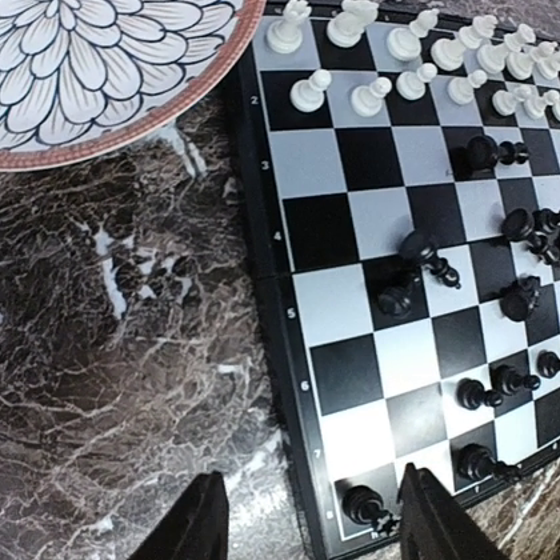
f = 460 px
- Is the round flower-patterned plate located at (x=46, y=47) less than 8.5 cm from the gripper's fingertips?
A. Yes
B. No
- B
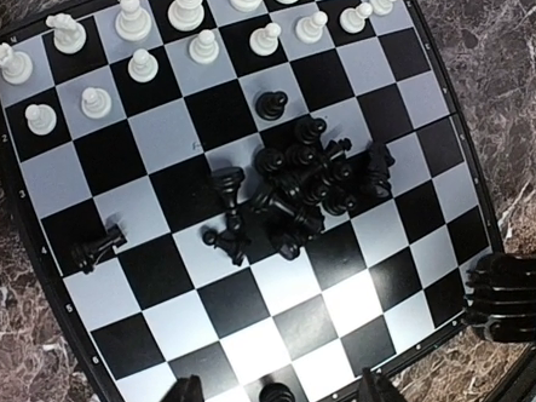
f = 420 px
- Is the board located at (x=369, y=297) less than 7 cm from the gripper's fingertips?
A. No
B. Yes
- A
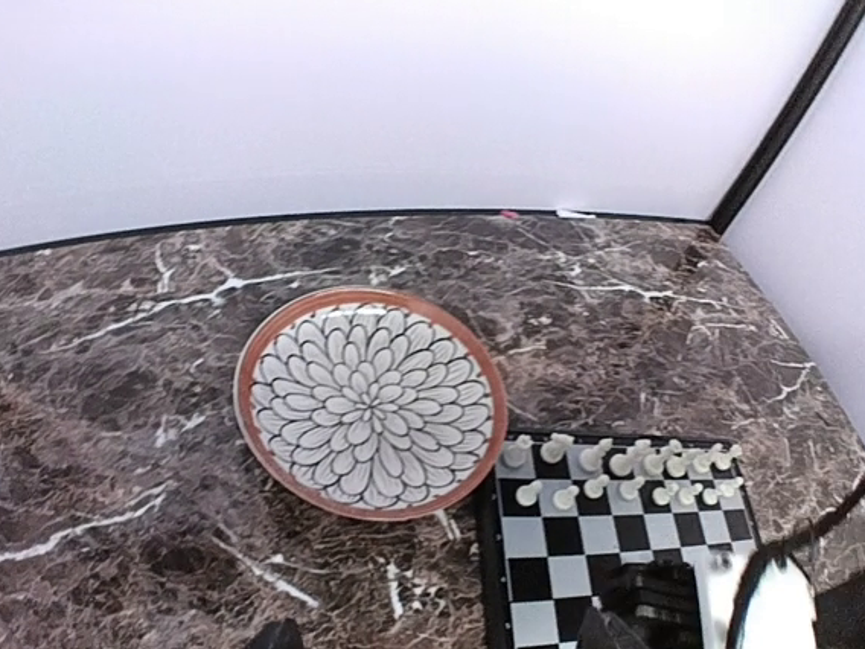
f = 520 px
- Is the white chessmen located at (x=515, y=453) less than 20 cm from the gripper's fingertips?
A. Yes
B. No
- B
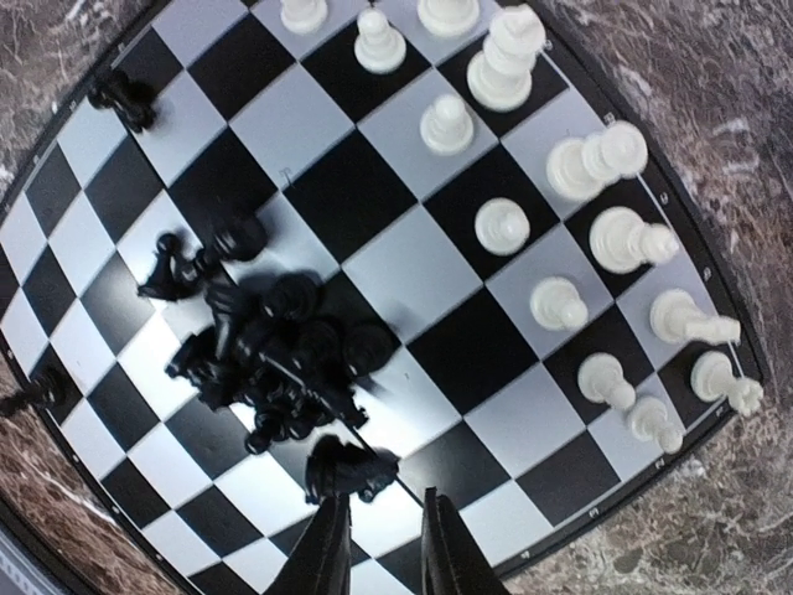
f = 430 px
- Is the board located at (x=276, y=129) less than 20 cm from the gripper's fingertips?
A. No
B. Yes
- B
